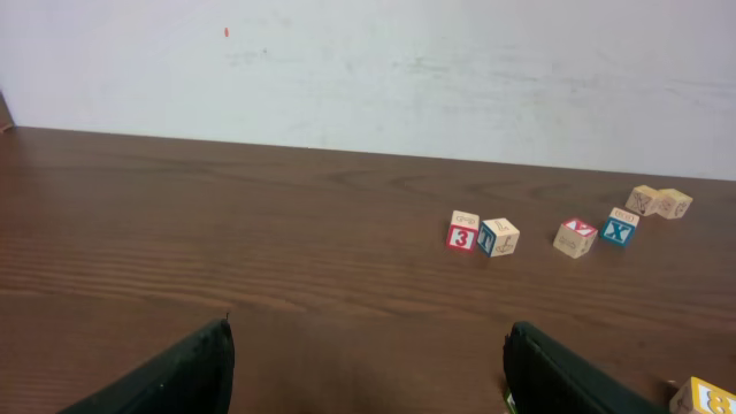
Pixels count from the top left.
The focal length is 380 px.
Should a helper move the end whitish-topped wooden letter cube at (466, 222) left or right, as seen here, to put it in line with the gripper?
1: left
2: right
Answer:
1
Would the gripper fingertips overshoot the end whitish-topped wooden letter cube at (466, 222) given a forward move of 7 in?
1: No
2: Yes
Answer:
1
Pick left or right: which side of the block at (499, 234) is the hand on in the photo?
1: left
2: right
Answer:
1
